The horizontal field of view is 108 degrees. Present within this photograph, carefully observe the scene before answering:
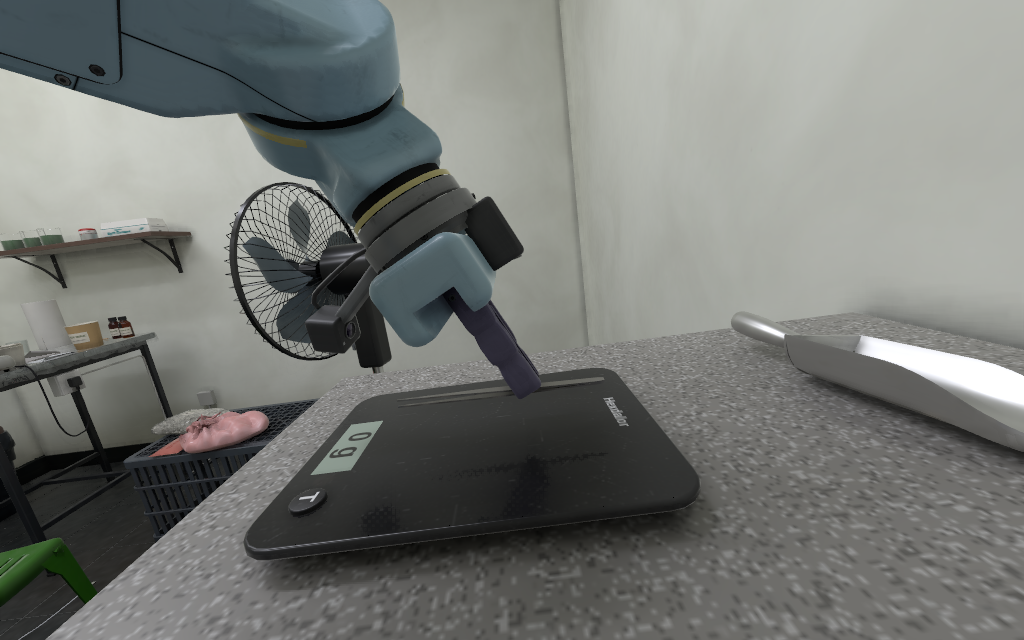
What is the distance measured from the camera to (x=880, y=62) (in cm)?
38.8

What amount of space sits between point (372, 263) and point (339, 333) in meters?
0.062

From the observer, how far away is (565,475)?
7.45 inches

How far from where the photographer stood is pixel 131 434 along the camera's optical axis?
2.295 metres

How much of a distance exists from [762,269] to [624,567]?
609 mm

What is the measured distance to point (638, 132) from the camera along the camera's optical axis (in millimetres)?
1052

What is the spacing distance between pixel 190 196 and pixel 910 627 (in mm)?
2740

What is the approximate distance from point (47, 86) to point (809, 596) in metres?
3.247

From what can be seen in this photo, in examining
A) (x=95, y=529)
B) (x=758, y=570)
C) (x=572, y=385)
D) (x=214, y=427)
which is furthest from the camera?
(x=95, y=529)

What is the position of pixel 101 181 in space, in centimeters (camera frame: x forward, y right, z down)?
(197.7, -216.4, -73.0)

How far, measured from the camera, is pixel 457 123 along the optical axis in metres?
1.945

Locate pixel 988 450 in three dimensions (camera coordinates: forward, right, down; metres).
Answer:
(0.193, 0.245, 0.067)

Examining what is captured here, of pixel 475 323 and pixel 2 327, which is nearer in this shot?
pixel 475 323

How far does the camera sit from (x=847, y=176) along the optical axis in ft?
1.445

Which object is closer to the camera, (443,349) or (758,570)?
(758,570)

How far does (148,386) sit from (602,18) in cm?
299.2

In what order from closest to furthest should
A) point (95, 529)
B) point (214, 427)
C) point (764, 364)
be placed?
point (764, 364) → point (214, 427) → point (95, 529)

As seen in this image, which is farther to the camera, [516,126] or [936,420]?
[516,126]

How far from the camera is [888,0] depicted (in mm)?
373

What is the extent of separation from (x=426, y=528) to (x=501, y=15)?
2309 mm

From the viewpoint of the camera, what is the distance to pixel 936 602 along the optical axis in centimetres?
12.7

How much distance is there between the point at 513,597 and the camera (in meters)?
0.148

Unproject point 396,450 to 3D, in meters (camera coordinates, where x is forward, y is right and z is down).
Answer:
(0.234, -0.072, 0.081)
